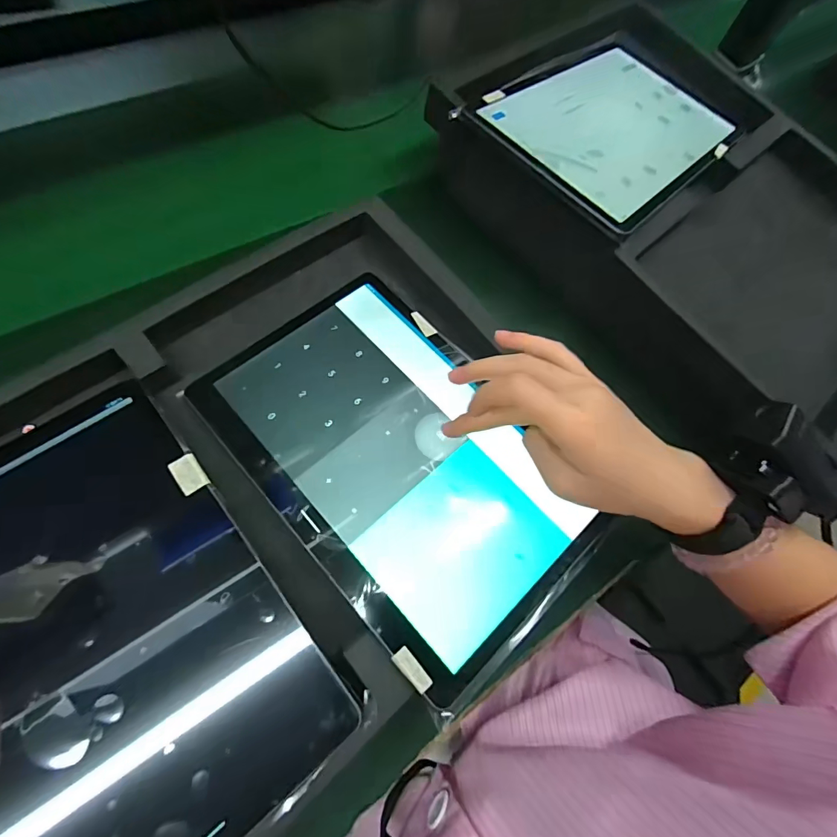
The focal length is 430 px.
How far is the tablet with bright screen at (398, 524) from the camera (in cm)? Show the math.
Edge pixels: (255, 348), (532, 629)
Physical size ~ 26.3 cm
Size in the image = sqrt((532 - 255)**2 + (629 - 348)**2) = 395 px
Distance from the camera = focal length * physical size / size in the image = 430 * 26.3 / 395 = 28.6 cm
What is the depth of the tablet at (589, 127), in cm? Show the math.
Edge pixels: (476, 109), (734, 131)
Physical size ~ 22.9 cm
Size in the image = sqrt((734 - 476)**2 + (131 - 109)**2) = 259 px
Distance from the camera = focal length * physical size / size in the image = 430 * 22.9 / 259 = 38.0 cm
